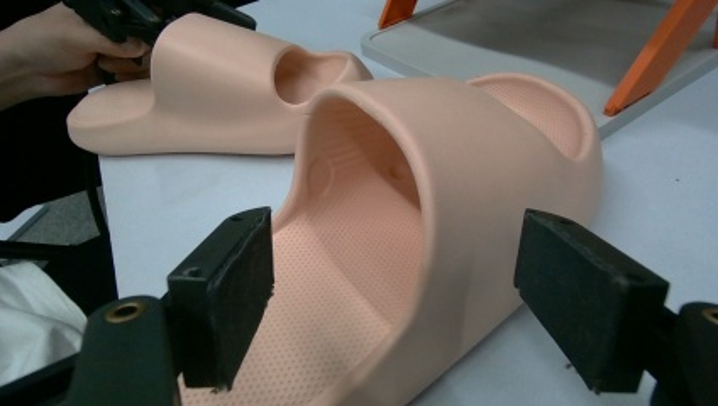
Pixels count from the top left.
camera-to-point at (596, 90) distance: 23.1 centimeters
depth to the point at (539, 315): 9.0 centimeters
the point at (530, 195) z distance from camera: 13.2 centimeters
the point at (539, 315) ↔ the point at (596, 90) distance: 20.3 centimeters
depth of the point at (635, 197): 17.9 centimeters
